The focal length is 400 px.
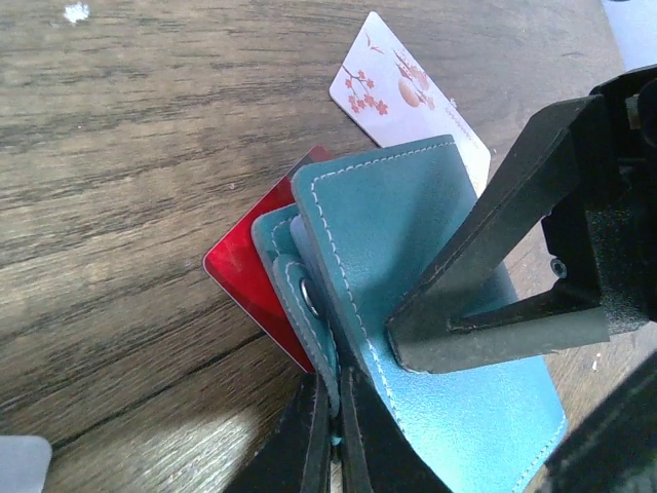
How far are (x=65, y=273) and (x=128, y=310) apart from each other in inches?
0.51

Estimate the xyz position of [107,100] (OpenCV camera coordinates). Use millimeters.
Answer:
(-47, -32, 84)

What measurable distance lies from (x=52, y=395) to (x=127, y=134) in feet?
0.173

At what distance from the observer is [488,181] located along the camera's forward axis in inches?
7.31

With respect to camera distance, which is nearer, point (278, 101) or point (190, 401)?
point (190, 401)

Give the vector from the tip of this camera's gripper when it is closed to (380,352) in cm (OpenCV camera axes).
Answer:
(1.0, -1.1, -0.3)

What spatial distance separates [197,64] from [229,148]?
2.3cm

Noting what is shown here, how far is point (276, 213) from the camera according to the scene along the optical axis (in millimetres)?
97

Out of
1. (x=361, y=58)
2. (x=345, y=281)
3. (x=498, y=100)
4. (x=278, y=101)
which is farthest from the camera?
(x=498, y=100)

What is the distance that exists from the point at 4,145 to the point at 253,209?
4.9 centimetres

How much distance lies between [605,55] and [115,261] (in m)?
0.513

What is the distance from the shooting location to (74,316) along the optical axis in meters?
0.072

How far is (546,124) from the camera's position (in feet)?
0.339

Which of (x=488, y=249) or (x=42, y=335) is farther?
(x=488, y=249)

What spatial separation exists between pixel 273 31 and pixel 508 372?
0.124 m

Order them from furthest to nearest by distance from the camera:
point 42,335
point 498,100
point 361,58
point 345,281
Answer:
point 498,100
point 361,58
point 345,281
point 42,335

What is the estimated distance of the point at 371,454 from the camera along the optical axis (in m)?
0.058

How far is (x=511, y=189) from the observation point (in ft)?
0.308

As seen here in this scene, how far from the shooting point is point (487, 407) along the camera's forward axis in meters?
0.110

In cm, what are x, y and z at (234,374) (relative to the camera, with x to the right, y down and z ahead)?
(-2.2, 2.7, 8.8)

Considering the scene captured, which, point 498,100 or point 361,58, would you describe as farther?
point 498,100

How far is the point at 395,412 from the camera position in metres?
0.091

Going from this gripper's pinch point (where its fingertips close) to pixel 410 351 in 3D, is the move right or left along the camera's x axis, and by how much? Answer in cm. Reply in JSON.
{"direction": "right", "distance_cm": 1.7}

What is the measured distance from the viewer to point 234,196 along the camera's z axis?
3.87 inches

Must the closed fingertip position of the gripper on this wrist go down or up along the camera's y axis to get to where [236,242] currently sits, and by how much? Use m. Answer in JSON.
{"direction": "up", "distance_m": 0.036}

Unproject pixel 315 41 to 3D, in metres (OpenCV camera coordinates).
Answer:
(-0.006, -0.068, 0.130)

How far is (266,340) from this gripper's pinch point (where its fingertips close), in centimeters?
2.1
